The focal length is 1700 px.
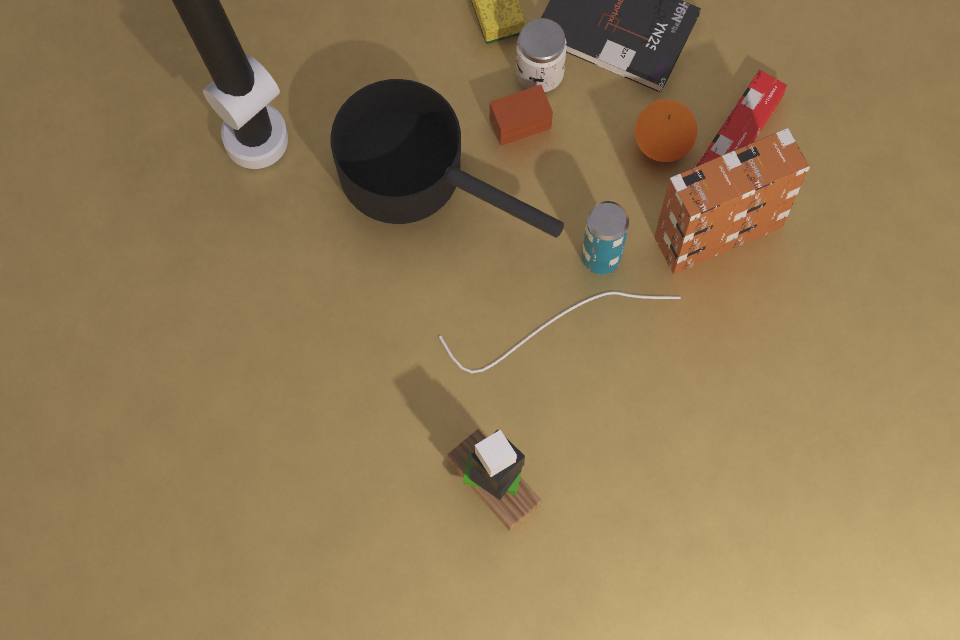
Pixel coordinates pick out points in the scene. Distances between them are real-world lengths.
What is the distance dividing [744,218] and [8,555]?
1019 millimetres

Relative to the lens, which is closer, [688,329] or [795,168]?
[795,168]

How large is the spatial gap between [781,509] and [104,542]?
85.4 cm

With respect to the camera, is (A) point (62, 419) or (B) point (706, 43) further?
(B) point (706, 43)

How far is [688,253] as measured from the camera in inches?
86.28

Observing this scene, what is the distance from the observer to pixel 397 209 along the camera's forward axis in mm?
2222

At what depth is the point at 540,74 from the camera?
2276mm

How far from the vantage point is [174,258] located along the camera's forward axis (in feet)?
7.418

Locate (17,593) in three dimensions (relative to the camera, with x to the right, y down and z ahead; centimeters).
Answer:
(-57.6, 34.1, 212.2)

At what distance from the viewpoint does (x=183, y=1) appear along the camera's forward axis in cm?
197.0

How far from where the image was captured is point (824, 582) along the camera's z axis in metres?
2.123

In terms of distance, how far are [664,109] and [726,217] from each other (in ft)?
0.671

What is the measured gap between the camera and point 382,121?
2.318 meters

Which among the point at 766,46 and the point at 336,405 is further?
the point at 766,46

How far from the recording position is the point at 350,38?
2.362m

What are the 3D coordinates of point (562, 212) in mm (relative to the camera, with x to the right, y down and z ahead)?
(110, -144, 2279)

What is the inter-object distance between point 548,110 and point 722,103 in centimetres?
24.8
